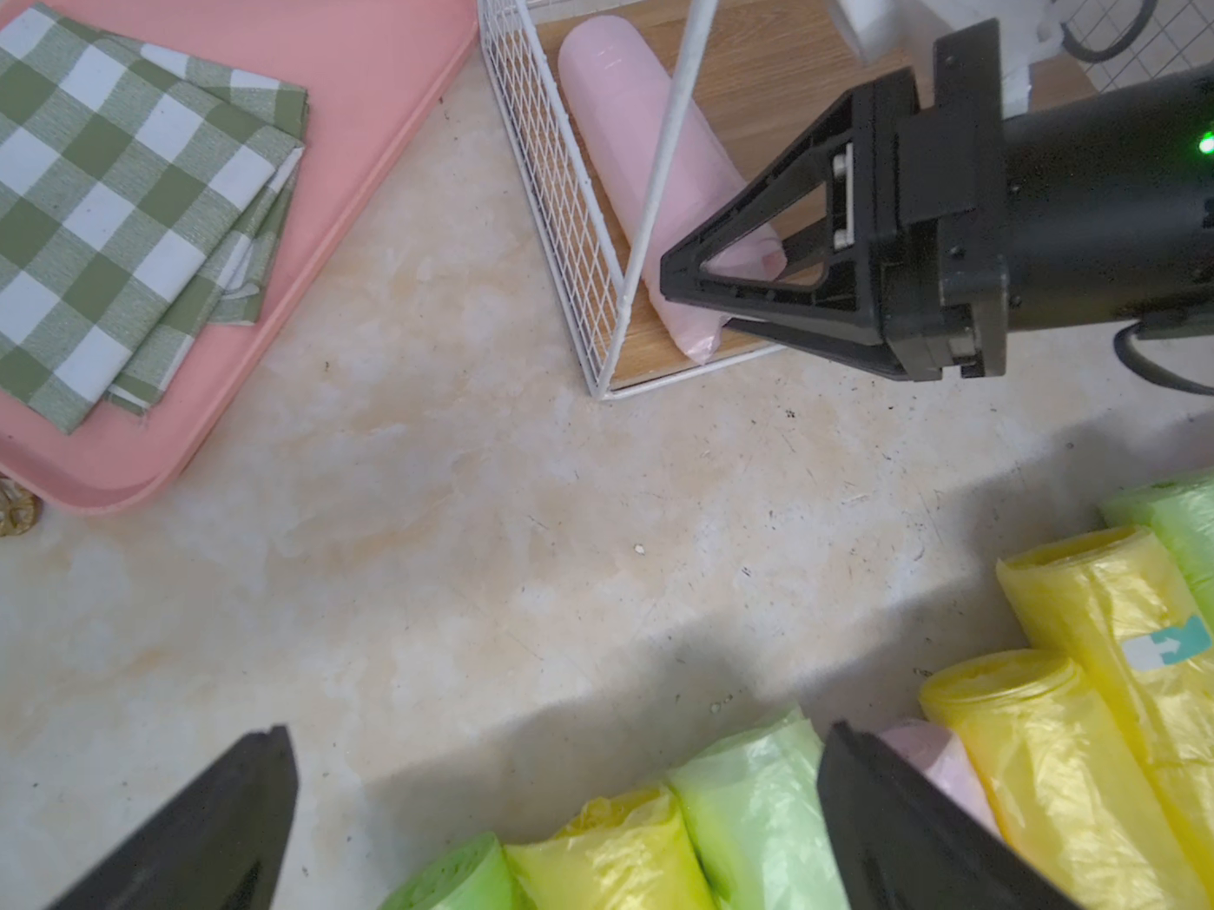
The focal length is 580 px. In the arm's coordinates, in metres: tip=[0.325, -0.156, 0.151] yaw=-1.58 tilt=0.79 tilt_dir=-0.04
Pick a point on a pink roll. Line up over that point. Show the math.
Pink roll: at (616, 104)
Going straight down, the gripper lands at: (529, 680)
Offset right in the picture ≈ 0.037 m
Offset up in the picture ≈ 0.221 m
Picture right, in the arm's axes = (cos(yaw), sin(yaw)) = (cos(-1.58), sin(-1.58)) = (-0.009, -1.000)
Picture up, in the arm's axes = (-sin(yaw), cos(yaw)) = (1.000, -0.009)
Move = offset right · picture right + offset up · picture up = 0.037 · (-0.009, -1.000) + 0.221 · (1.000, -0.009) = (0.221, -0.039) m
Goal = tip + move = (0.325, -0.156) + (0.221, -0.039) = (0.546, -0.195) m
Distance to move = √(0.221² + (-0.039)²) = 0.224 m
Lined up before moving (within 0.02 m)? 0.224 ≥ 0.02, so no
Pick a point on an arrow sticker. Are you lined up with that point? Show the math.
Arrow sticker: at (1167, 643)
Going straight down, the gripper lands at: (529, 680)
Offset right in the picture ≈ 0.208 m
Offset up in the picture ≈ 0.014 m
Picture right, in the arm's axes = (cos(yaw), sin(yaw)) = (cos(-1.58), sin(-1.58)) = (-0.009, -1.000)
Picture up, in the arm's axes = (-sin(yaw), cos(yaw)) = (1.000, -0.009)
Move = offset right · picture right + offset up · picture up = 0.208 · (-0.009, -1.000) + 0.014 · (1.000, -0.009) = (0.012, -0.208) m
Goal = tip + move = (0.325, -0.156) + (0.012, -0.208) = (0.337, -0.364) m
Distance to move = √(0.012² + (-0.208)²) = 0.208 m
Lined up (within 0.02 m)? 0.208 ≥ 0.02, so no
